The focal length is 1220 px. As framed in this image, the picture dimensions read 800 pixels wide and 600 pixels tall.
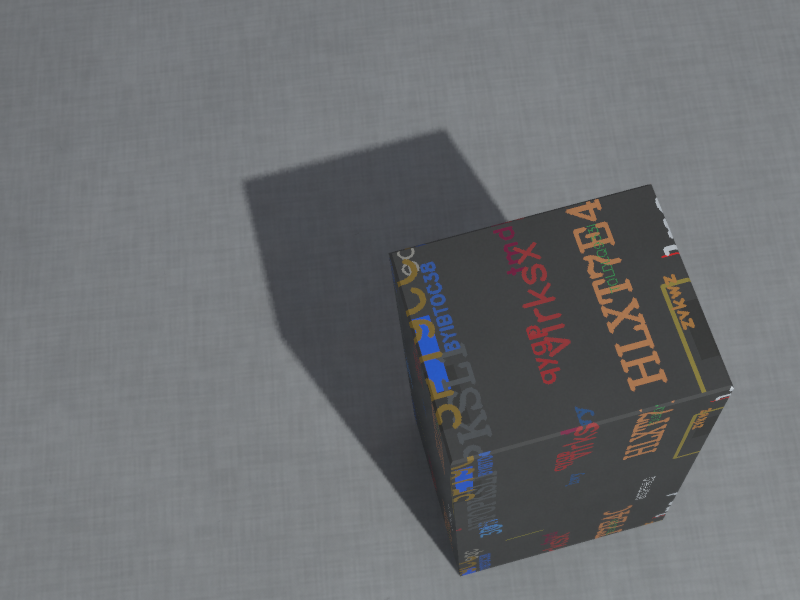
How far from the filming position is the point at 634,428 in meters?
0.332

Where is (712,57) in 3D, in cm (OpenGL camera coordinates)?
(13.6, 10.6, -53.4)

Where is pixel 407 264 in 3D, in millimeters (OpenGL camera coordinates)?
(2, 10, -343)

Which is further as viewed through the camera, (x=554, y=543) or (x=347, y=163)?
(x=347, y=163)

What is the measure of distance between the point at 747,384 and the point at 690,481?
46mm

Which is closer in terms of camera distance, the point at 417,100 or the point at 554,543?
the point at 554,543

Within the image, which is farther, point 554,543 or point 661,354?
point 554,543

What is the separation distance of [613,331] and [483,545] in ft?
0.374

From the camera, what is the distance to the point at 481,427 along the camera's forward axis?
0.322 meters

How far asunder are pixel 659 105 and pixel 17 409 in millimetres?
295

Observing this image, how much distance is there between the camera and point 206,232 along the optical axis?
51.4 cm

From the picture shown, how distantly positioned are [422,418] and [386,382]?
73 millimetres

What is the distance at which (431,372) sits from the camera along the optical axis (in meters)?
0.329

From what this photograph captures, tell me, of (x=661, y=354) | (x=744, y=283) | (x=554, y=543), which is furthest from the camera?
(x=744, y=283)

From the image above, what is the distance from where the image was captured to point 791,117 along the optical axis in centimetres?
51.9

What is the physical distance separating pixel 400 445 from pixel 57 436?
0.135m

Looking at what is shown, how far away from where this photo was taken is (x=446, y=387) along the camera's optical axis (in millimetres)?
327

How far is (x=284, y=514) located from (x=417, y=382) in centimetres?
11.2

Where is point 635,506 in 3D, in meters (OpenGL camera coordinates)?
(0.081, -0.071, -0.419)

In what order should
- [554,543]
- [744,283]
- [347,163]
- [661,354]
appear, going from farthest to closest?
[347,163] → [744,283] → [554,543] → [661,354]

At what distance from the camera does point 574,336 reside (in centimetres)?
33.1

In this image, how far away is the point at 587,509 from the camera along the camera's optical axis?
0.404 m

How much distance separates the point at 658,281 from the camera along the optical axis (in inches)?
13.22
